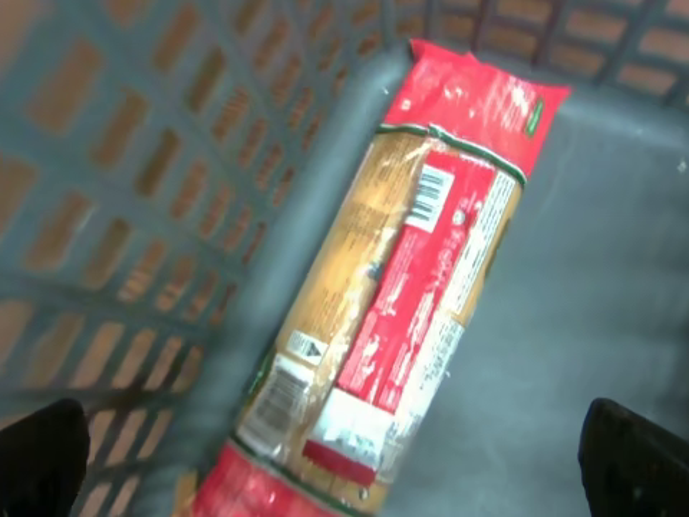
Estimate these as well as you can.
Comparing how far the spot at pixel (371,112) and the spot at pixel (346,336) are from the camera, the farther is the spot at pixel (371,112).
